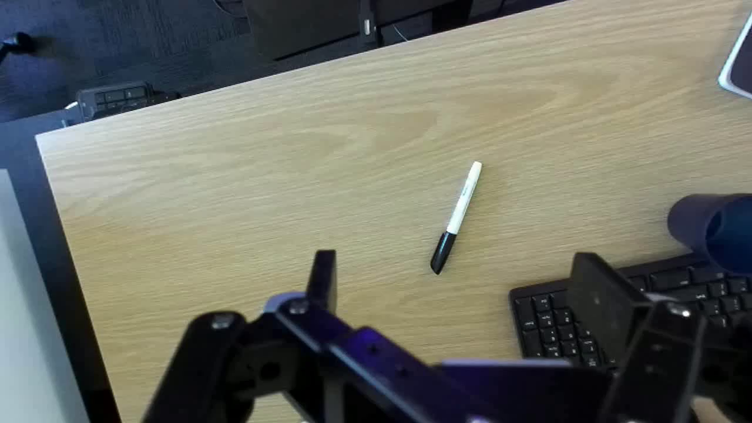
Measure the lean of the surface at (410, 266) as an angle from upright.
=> roughly 90 degrees
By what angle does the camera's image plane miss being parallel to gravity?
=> roughly 78 degrees
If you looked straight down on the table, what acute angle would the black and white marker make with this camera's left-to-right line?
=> roughly 69 degrees
